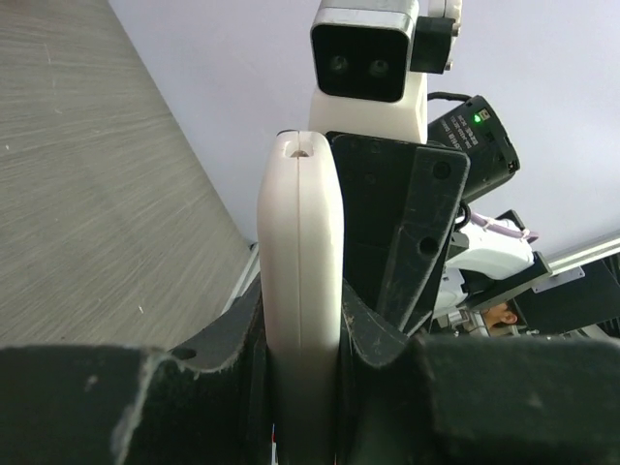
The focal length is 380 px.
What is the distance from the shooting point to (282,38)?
0.655 meters

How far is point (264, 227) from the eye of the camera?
0.241ft

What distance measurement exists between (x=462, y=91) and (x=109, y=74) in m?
0.572

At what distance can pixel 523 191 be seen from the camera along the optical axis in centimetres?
72.8

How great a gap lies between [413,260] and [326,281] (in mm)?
91

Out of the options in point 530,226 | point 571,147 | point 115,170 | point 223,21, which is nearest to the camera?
point 115,170

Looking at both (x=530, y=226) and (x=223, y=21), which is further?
(x=530, y=226)

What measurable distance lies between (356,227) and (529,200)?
2.245 ft

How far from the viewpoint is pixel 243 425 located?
0.221ft

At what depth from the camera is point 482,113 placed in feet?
0.768

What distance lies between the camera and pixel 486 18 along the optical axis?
63.1 centimetres

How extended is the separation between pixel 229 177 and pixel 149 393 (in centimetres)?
73.6

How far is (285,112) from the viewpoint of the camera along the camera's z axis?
698 millimetres

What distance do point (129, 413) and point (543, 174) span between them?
2.732 feet

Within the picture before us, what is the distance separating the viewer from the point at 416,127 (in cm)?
18.1

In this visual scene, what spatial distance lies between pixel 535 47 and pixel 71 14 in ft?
2.354

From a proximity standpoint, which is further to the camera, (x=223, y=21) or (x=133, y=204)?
(x=223, y=21)

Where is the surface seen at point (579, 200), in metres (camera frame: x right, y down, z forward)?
(0.520, -0.067, 0.727)

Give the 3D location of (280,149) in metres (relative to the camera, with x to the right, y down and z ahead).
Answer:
(-0.007, -0.021, 0.093)

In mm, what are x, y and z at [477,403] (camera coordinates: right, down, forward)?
(14, 15, 32)

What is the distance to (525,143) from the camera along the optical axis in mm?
696

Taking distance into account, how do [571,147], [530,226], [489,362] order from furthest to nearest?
[530,226] > [571,147] > [489,362]

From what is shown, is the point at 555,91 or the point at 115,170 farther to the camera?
the point at 555,91
